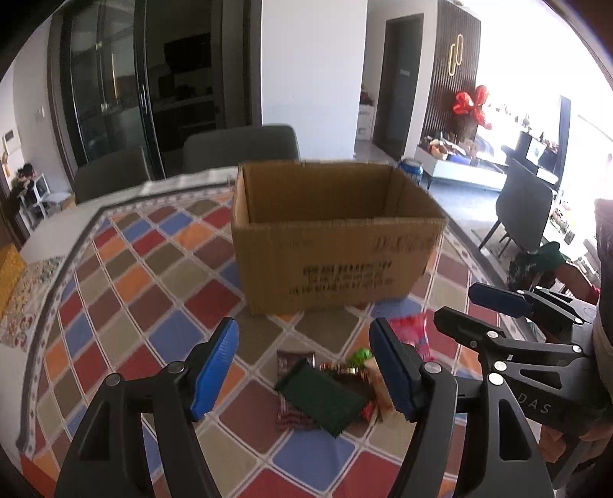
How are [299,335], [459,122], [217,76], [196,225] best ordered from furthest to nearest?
[459,122]
[217,76]
[196,225]
[299,335]

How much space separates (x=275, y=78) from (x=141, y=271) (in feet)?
4.035

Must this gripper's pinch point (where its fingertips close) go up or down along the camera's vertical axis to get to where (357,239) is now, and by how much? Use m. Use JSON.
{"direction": "up", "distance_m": 0.055}

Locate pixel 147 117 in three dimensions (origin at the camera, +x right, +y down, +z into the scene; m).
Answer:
(-0.993, -0.912, 1.047)

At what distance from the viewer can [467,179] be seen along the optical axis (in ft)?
6.881

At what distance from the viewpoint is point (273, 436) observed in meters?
0.199

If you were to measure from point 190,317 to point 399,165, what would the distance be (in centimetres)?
50.4

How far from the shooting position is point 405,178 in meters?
0.303

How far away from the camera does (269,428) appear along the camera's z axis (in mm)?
206

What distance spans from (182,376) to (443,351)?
32.1cm

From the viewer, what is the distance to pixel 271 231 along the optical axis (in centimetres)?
20.7

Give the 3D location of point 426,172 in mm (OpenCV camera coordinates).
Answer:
(1295, -924, 2121)

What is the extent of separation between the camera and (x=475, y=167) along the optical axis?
1977 mm

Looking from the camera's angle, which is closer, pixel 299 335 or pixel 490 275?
pixel 299 335

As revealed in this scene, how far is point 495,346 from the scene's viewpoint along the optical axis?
82mm

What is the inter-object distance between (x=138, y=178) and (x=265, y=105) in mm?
839

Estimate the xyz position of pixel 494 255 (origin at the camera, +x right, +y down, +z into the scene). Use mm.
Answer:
(1618, -45, 1518)

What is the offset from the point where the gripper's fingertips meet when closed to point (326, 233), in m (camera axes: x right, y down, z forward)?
(0.021, -0.060, 0.086)

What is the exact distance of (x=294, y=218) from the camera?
0.370 metres

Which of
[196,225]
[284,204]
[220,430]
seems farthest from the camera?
[196,225]

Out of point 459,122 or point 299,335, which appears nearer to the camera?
point 299,335

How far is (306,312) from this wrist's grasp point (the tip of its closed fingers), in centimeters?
18.9

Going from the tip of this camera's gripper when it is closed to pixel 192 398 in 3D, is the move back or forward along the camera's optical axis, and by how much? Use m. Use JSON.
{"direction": "back", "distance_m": 0.069}

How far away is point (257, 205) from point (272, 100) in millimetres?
1132

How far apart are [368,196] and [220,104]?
1464 mm

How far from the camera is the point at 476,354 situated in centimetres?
25.8

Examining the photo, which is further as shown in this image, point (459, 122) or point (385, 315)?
point (459, 122)
